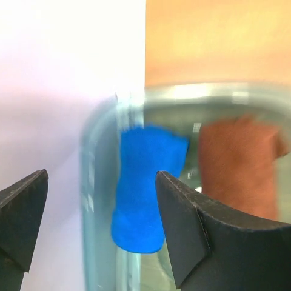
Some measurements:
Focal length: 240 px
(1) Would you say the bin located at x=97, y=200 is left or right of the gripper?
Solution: left
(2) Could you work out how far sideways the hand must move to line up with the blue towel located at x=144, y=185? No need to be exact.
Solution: right: 5 centimeters
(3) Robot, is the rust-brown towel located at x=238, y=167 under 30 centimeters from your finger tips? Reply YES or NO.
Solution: YES
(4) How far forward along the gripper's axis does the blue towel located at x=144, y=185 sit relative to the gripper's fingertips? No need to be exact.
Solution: approximately 7 centimeters
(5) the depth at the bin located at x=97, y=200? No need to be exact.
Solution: approximately 31 centimeters
